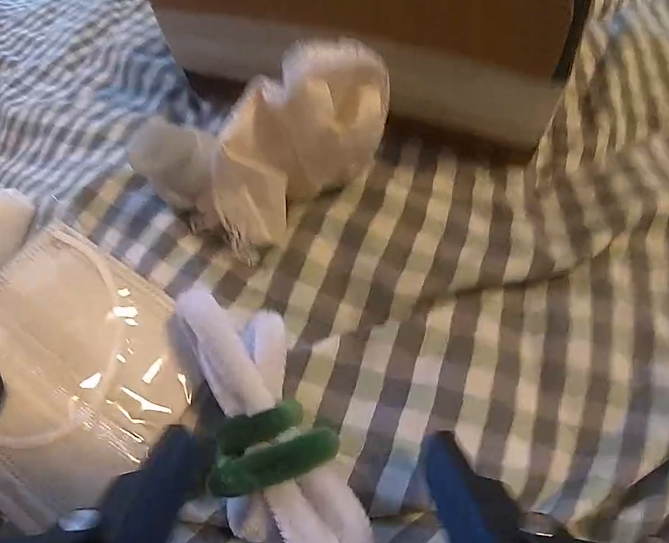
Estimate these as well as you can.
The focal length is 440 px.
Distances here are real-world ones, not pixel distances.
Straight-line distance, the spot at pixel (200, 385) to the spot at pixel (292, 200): 8.1 cm.
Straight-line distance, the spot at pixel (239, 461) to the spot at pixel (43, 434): 6.5 cm.
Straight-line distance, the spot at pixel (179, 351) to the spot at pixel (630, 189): 20.1 cm.
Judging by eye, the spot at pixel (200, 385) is 14.0 cm from the camera.
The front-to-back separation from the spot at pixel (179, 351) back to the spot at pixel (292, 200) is 3.4 cm.
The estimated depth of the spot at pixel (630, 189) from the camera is 16.6 cm.
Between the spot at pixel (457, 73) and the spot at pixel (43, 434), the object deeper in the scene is the spot at pixel (457, 73).
